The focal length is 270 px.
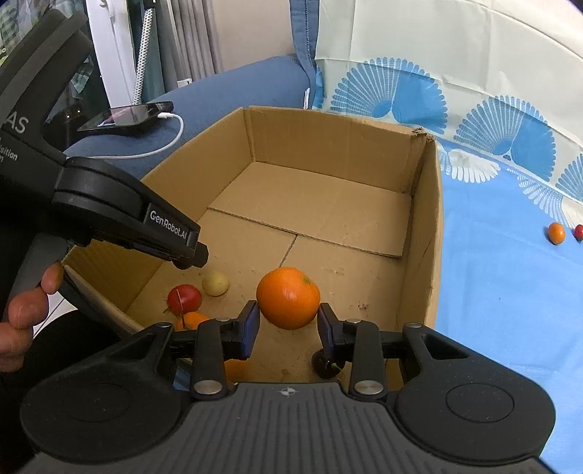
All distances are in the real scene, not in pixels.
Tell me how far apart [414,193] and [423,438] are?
0.36 meters

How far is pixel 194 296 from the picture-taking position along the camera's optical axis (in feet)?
0.82

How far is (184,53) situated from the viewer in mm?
691

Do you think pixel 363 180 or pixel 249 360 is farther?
pixel 363 180

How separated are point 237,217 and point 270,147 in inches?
5.37

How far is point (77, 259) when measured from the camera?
192 millimetres

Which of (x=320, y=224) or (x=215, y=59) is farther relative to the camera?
(x=215, y=59)

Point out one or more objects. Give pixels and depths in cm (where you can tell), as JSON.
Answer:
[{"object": "small orange fruit", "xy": [556, 232]}, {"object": "large orange", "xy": [287, 297], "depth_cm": 13.0}, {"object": "red tomato", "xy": [185, 298], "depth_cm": 24.5}, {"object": "yellowish fruit", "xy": [216, 282], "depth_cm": 26.4}, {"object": "open cardboard box", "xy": [422, 226]}]

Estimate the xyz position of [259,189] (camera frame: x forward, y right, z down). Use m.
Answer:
(0.393, -0.044, -0.080)

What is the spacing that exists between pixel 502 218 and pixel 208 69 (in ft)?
3.31

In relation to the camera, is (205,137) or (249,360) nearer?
(249,360)

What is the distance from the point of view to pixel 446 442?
35 millimetres

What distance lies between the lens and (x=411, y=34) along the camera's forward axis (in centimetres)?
41.6

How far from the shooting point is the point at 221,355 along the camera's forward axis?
0.07 metres

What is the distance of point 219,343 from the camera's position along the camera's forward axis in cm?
8.0

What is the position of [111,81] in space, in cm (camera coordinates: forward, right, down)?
(73.8, -68.0, -62.3)

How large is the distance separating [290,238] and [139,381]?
0.28 m

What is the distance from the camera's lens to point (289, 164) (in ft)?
1.39
